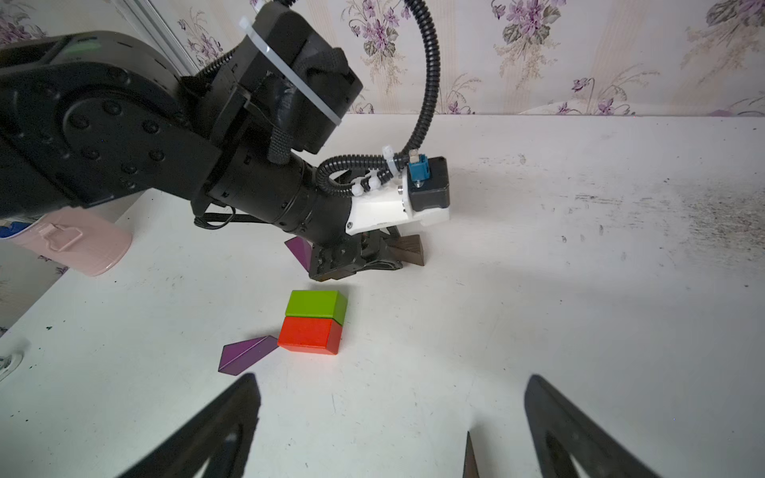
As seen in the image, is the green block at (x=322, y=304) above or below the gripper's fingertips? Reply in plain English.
The green block at (x=322, y=304) appears above the gripper's fingertips in the image.
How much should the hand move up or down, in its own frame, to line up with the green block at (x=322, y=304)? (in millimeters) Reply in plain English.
The up/down offset of the green block at (x=322, y=304) from the tool axis, in the gripper's frame, is 110 millimeters down.
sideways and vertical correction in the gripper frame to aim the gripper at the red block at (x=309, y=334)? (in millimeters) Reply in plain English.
The alignment correction needed for the red block at (x=309, y=334) in the gripper frame is 81 millimeters left and 126 millimeters down.
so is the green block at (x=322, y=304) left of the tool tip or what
Yes
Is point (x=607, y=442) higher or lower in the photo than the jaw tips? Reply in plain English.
Point (x=607, y=442) is lower in the photo.
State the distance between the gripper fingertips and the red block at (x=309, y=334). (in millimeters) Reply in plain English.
The distance from the fingertips to the red block at (x=309, y=334) is 211 millimeters.
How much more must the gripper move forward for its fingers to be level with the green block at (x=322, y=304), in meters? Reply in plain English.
The approach depth from the fingertips to the green block at (x=322, y=304) is about 0.175 meters.
